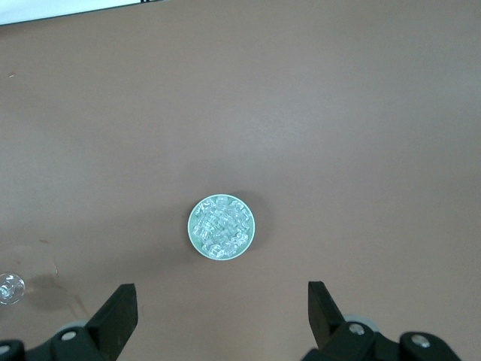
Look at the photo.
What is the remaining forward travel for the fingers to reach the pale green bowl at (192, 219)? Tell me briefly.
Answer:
Approximately 42.2 cm.
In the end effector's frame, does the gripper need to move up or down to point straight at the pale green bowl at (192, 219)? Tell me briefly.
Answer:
It's down in the gripper's frame.
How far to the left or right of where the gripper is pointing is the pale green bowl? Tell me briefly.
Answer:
That's 8.5 cm left.
